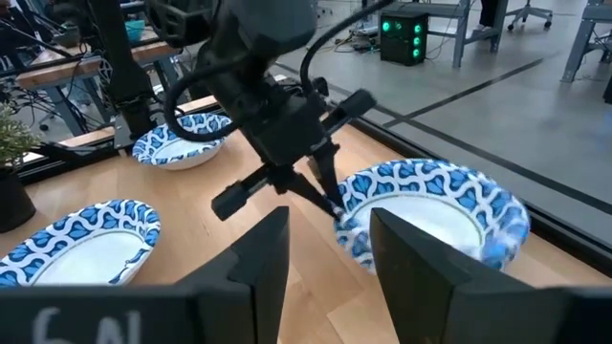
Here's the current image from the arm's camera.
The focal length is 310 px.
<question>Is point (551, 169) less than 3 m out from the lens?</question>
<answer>yes</answer>
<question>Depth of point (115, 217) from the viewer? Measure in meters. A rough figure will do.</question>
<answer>0.4</answer>
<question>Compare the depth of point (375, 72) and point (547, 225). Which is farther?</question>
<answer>point (375, 72)</answer>
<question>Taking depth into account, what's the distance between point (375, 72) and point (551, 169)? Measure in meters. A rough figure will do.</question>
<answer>2.0</answer>
